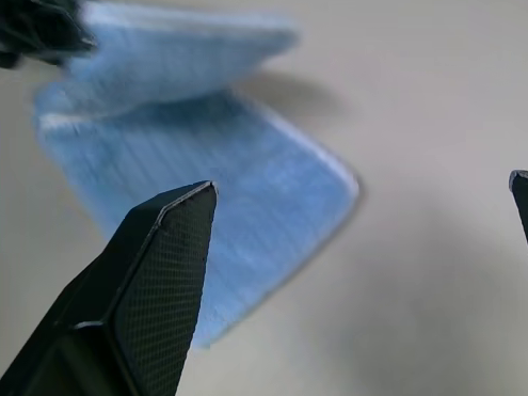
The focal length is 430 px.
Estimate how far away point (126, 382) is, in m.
0.060
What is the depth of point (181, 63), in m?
0.209
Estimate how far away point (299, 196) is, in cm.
24.7
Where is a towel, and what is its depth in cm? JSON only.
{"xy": [235, 189], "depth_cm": 24.9}
